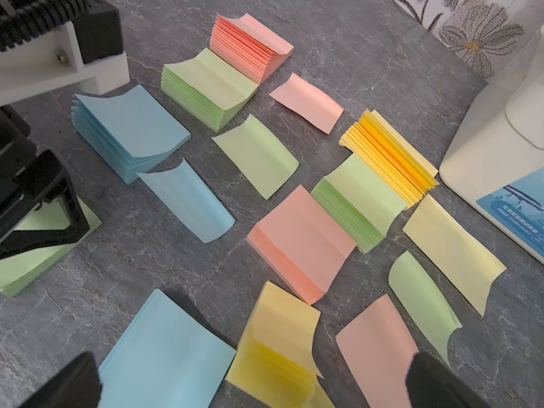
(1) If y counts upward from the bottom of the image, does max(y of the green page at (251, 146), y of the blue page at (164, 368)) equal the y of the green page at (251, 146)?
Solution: yes
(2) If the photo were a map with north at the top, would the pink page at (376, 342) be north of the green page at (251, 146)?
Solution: no
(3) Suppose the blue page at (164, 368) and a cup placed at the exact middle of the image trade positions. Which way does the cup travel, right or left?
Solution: left
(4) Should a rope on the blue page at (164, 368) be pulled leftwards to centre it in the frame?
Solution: no
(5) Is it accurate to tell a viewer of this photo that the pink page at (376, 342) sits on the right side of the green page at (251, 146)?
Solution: yes
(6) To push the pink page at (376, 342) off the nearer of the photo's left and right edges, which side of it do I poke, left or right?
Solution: left
